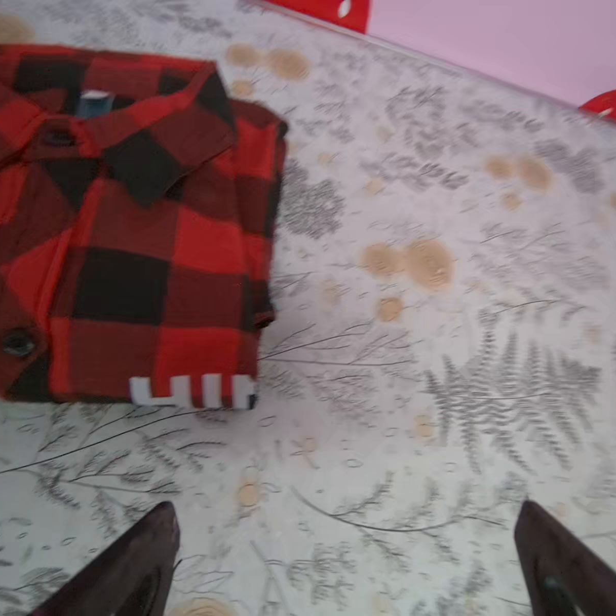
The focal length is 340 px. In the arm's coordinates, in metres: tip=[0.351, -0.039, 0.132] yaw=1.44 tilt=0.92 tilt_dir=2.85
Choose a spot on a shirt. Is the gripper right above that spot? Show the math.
Shirt: at (71, 234)
Spot straight below the gripper: (306, 503)
Gap right in the image ≈ -0.130 m
Gap up in the image ≈ 0.119 m
Image right, in the arm's axes = (cos(yaw), sin(yaw)) = (cos(1.44), sin(1.44)) = (0.130, 0.991)
Image up, in the arm's axes = (-sin(yaw), cos(yaw)) = (-0.991, 0.130)
Move = gap right · image right + gap up · image up = -0.130 · (0.130, 0.991) + 0.119 · (-0.991, 0.130) = (-0.135, -0.113) m
Target = tip + move = (0.351, -0.039) + (-0.135, -0.113) = (0.216, -0.152) m
Distance to move = √((-0.135)² + (-0.113)²) = 0.176 m
Lined up (within 0.02 m)? 0.176 ≥ 0.02, so no
